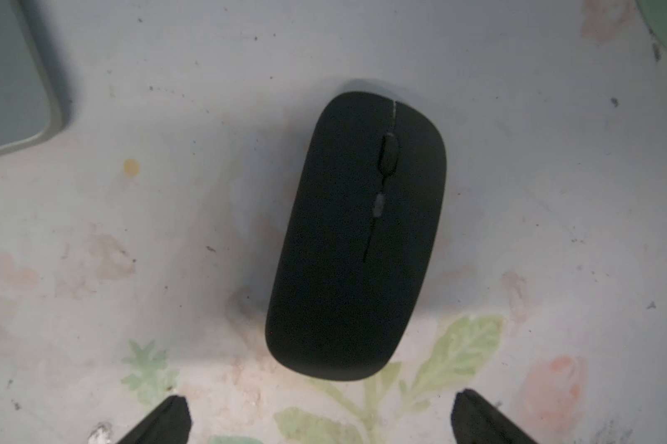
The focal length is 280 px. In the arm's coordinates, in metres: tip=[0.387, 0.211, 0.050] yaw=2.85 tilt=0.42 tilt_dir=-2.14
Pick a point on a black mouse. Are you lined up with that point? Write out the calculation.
Black mouse: pixel (355, 237)
Going straight down, the gripper lands at: (310, 376)
Offset right in the image ≈ 0.017 m
Offset up in the image ≈ 0.052 m
Image right, in the arm's axes = (cos(yaw), sin(yaw)) = (cos(2.85), sin(2.85)) = (-0.958, 0.287)
Image up, in the arm's axes = (-sin(yaw), cos(yaw)) = (-0.287, -0.958)
Move = offset right × image right + offset up × image up = 0.017 × (-0.958, 0.287) + 0.052 × (-0.287, -0.958) = (-0.031, -0.045) m
New position = tip + move = (0.387, 0.211) + (-0.031, -0.045) = (0.356, 0.166) m
Length of the move = √((-0.031)² + (-0.045)²) = 0.055 m
Lined up (within 0.02 m)? 0.055 ≥ 0.02, so no
